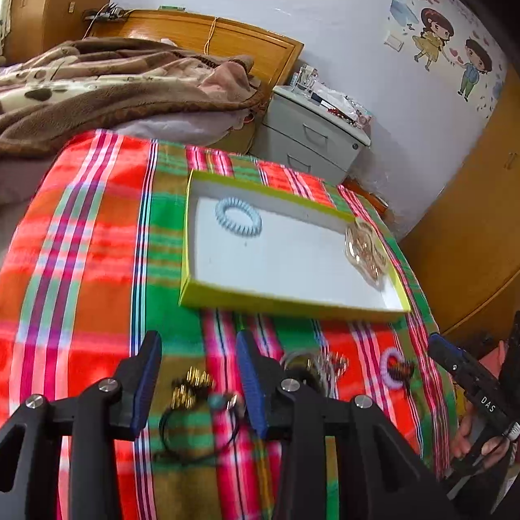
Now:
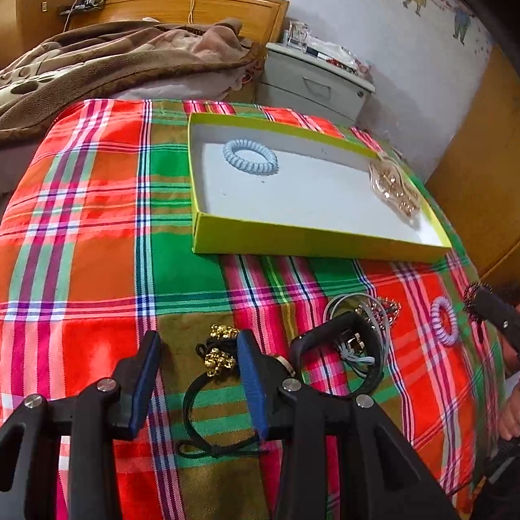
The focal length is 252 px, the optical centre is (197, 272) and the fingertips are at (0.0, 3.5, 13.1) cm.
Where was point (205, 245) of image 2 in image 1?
[190, 301]
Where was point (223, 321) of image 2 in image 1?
[197, 365]
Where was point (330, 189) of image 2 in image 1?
[305, 253]
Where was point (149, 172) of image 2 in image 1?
[148, 221]
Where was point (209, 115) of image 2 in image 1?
[209, 172]
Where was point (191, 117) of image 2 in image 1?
[192, 174]
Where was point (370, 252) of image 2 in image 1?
[331, 314]
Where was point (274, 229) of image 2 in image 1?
[248, 295]
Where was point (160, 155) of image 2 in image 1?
[160, 205]
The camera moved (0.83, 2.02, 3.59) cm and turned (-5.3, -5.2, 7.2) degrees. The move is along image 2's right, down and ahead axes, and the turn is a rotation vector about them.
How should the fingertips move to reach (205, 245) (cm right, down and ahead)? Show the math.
In image 1: (190, 301)
Lens distortion: small
With the camera's turn undone = (190, 301) rotated by (5.3, 5.2, -7.2) degrees = (215, 277)
Disparity in y = 277 − 245 = 32 px
Pixels from centre = 277 − 272 = 5 px
Depth = (focal length × move down − pixels from centre × move ahead) / disparity = (252 × 2.02 − 5 × 3.59) / 32 = (509.04 − 17.95) / 32 = 491.09 / 32 = 15.3 cm
Right of the camera = (x − centre x) × depth / focal length = (205 − 197) × 15.3 / 252 = 0.5 cm
Down from the camera = (y − centre y) × depth / focal length = (245 − 272) × 15.3 / 252 = -1.6 cm
Offset = (right, down, depth) − fingertips = (0.5, -1.6, 15.3) − (0.0, 3.5, 13.1) = (0.5, -5.1, 2.2) cm
Would the fingertips close on that exact spot? no
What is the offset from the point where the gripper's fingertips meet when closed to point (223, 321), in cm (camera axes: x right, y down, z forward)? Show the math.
In image 1: (197, 365)
Lens distortion: too large to triangulate
Estimated depth ≈ 13.6 cm
Right of the camera = (x − centre x) × depth / focal length = (223 − 197) × 13.6 / 252 = 1.4 cm
Down from the camera = (y − centre y) × depth / focal length = (321 − 272) × 13.6 / 252 = 2.6 cm
Offset = (right, down, depth) − fingertips = (1.4, 2.6, 13.6) − (0.0, 3.5, 13.1) = (1.4, -0.9, 0.5) cm
Would the fingertips close on that exact spot? maybe
